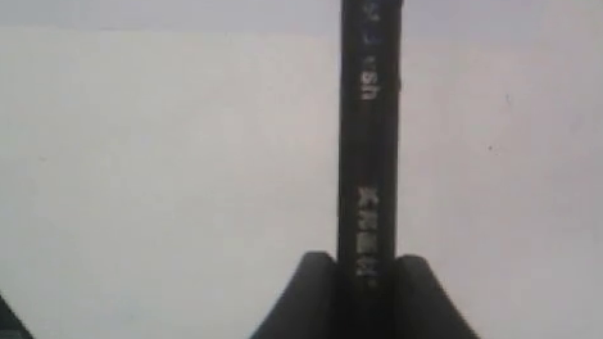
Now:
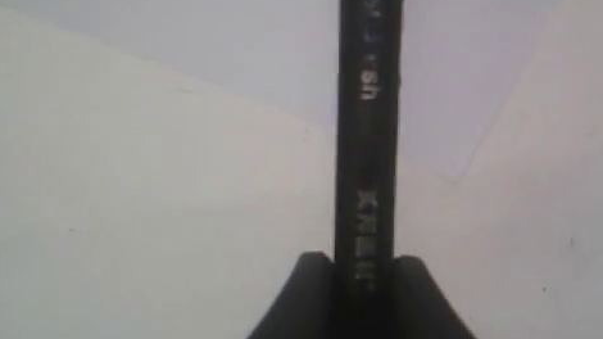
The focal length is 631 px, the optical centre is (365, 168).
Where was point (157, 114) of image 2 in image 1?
[72, 45]
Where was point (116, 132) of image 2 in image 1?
[40, 70]
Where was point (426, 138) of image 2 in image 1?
[328, 22]
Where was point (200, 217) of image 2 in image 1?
[138, 137]
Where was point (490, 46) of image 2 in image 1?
out of view
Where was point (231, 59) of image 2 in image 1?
out of view
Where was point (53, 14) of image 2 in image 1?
out of view
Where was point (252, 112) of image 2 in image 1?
[159, 27]
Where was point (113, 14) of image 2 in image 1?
out of view
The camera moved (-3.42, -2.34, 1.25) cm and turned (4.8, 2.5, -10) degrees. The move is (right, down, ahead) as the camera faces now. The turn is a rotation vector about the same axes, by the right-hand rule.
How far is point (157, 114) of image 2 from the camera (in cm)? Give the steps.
Match in image 1: (72, 45)
Lens distortion: small
Corrected for the turn = (72, 45) rotated by (-4.8, -2.5, 10) degrees = (65, 46)
Disparity in x = 65 − 157 = -92 px
Pixels from centre = 65 − 365 = -300 px
Depth = (focal length × move right − pixels from centre × move ahead) ÷ disparity = (631 × (-3.42) − (-300) × 1.25) ÷ (-92) = (-2158.02 − (-375)) ÷ (-92) = -1783.02 ÷ (-92) = 19.4 cm
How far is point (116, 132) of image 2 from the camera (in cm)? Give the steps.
Match in image 1: (40, 70)
Lens distortion: small
Corrected for the turn = (40, 70) rotated by (-4.8, -2.5, 10) degrees = (27, 64)
Disparity in x = 27 − 116 = -89 px
Pixels from centre = 27 − 365 = -338 px
Depth = (focal length × move right − pixels from centre × move ahead) ÷ disparity = (631 × (-3.42) − (-338) × 1.25) ÷ (-89) = (-2158.02 − (-422.5)) ÷ (-89) = -1735.52 ÷ (-89) = 19.5 cm
